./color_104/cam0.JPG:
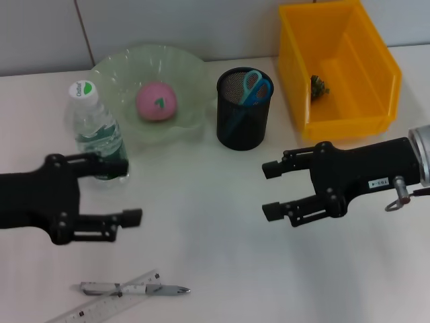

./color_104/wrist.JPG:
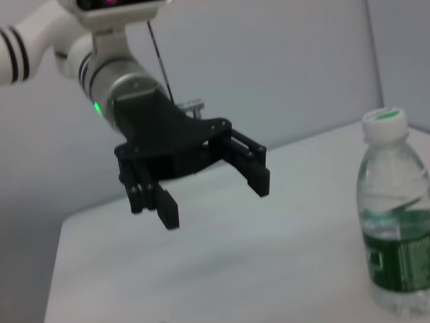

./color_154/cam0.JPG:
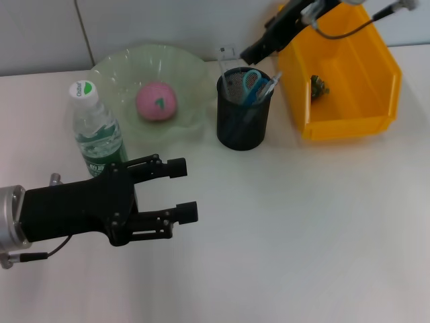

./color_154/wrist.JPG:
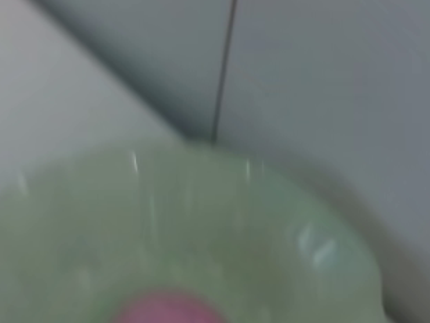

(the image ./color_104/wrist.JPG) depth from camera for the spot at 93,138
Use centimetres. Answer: roughly 79.6 centimetres
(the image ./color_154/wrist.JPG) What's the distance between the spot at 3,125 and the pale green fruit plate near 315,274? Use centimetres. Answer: roughly 22.2 centimetres
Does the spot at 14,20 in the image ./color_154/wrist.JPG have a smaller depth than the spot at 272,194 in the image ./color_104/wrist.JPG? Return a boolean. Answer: true
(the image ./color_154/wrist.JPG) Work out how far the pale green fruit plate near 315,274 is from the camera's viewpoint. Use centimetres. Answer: roughly 43.1 centimetres
